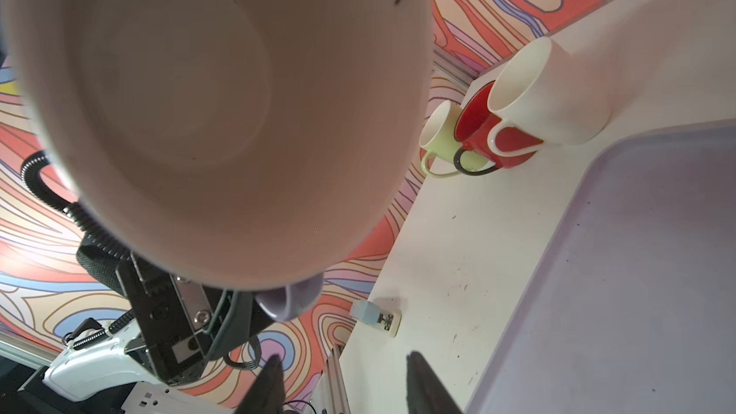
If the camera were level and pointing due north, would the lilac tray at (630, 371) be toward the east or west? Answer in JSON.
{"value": "east"}

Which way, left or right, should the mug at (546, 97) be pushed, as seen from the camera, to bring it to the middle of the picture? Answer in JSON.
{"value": "left"}

